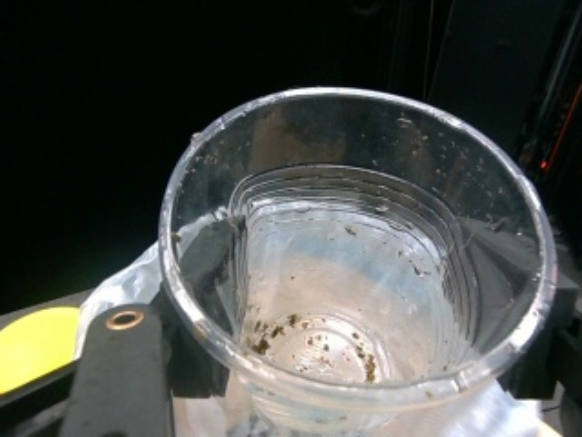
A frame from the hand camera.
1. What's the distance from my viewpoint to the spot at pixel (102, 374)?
Approximately 0.059 m.
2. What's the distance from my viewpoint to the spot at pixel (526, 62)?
Approximately 1.335 m.
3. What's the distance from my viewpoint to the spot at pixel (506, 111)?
Approximately 1.433 m.
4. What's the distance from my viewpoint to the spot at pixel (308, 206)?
Approximately 0.136 m.
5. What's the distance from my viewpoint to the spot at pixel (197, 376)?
Approximately 0.077 m.
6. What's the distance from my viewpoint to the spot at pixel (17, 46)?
Approximately 0.693 m.
